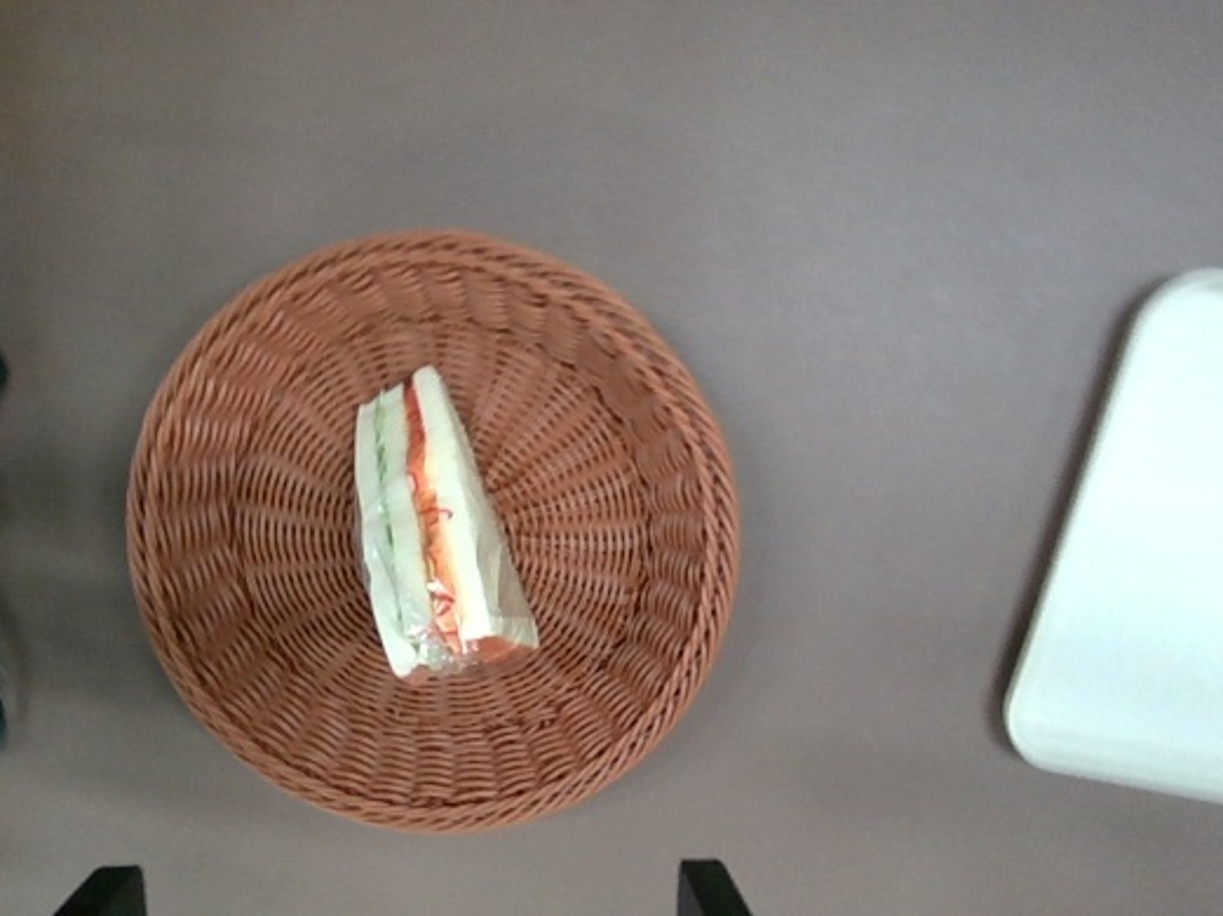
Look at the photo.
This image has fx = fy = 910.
* **the round reddish-brown basket width:** 29.0cm.
* **the round reddish-brown basket compared to the sandwich, nearer:** The sandwich.
* **the sandwich real width:** 5.9cm.
